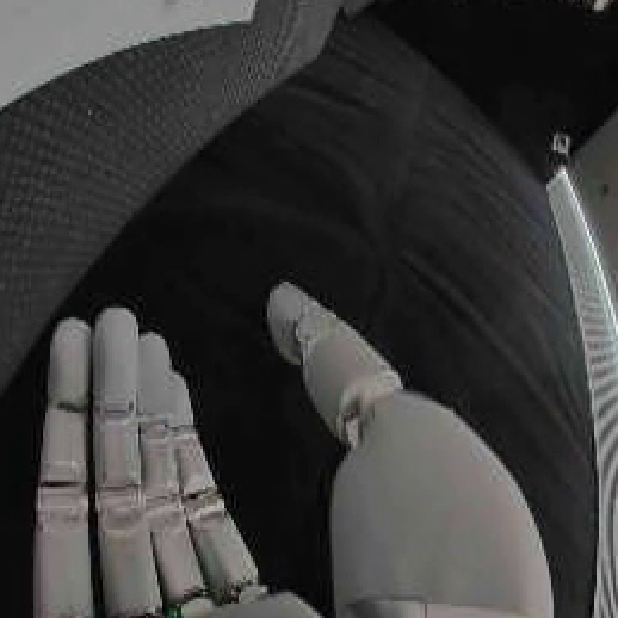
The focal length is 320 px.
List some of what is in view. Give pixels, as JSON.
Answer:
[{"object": "thin bright strip", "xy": [602, 440]}]

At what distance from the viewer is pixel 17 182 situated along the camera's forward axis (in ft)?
0.468

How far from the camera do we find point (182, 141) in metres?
0.336

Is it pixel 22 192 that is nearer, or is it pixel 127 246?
pixel 22 192

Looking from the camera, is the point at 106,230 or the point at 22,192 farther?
the point at 106,230

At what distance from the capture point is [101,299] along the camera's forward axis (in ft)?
0.860

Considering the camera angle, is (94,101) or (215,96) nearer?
(94,101)

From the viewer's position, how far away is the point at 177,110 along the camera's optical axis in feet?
0.961

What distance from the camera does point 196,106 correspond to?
0.326m

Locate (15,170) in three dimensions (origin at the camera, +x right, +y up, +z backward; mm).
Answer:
(-165, 78, -137)

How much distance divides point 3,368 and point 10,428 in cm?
4.4

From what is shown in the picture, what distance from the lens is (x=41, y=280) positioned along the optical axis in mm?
198

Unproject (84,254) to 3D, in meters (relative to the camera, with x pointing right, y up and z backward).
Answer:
(-0.196, 0.050, -0.246)

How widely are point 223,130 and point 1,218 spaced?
1.077ft

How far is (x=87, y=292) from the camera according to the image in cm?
25.7

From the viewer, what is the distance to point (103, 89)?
0.183m

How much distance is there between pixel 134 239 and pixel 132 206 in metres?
0.028

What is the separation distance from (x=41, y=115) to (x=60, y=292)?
134 mm
